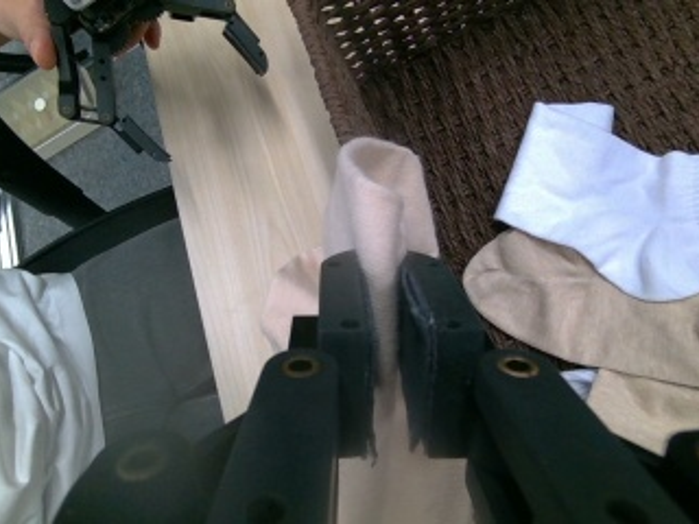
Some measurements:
camera-to-soft pale-pink sock at (x=374, y=208) distance = 10.5cm
point (x=123, y=210) distance from lens = 60.9cm
depth diff point (x=18, y=140) - point (x=346, y=359) = 44.7cm
lens-to-point (x=368, y=81) distance = 34.6cm
deeper of point (x=315, y=92) and point (x=549, y=413) = Point (x=315, y=92)
camera depth of point (x=370, y=245) = 10.5cm
